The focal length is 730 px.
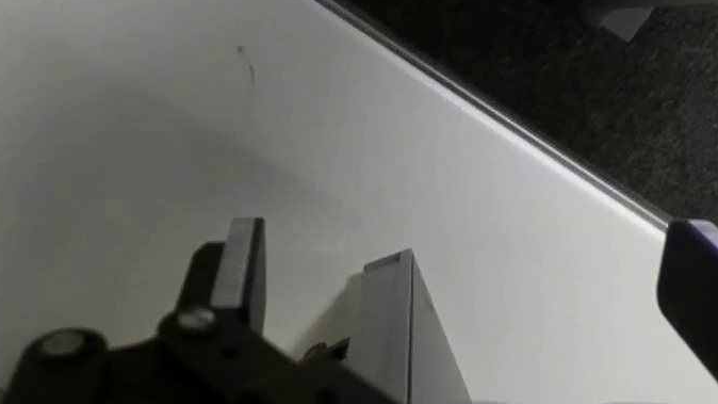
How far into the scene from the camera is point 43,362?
0.340ft

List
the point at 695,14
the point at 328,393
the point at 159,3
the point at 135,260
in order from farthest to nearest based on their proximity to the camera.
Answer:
the point at 695,14, the point at 135,260, the point at 159,3, the point at 328,393

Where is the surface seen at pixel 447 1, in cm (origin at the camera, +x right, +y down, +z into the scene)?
(14.8, -33.7, 121.4)

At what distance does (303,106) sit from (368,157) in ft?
0.135

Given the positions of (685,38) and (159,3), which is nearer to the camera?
(159,3)

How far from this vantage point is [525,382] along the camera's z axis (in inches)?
15.08

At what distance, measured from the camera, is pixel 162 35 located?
35.6cm

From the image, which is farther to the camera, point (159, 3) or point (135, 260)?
point (135, 260)

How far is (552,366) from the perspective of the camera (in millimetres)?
380

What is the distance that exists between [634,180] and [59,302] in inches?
42.54

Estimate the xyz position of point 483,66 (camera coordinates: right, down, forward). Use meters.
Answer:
(0.209, -0.230, 1.236)

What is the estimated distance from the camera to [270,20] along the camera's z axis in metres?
0.351

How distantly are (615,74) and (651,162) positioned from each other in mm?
163

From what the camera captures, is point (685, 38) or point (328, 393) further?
point (685, 38)

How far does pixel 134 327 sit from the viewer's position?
1.289ft

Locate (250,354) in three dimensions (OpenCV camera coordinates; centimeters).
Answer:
(-1.6, 2.2, 10.7)

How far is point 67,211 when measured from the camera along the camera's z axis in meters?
0.381

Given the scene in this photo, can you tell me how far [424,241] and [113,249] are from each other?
0.164 meters

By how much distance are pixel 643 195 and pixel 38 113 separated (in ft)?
3.647

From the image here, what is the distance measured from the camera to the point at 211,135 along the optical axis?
1.201 feet

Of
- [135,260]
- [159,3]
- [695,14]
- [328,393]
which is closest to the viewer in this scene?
[328,393]

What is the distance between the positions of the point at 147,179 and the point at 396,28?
0.920 m

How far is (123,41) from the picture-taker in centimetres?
35.8
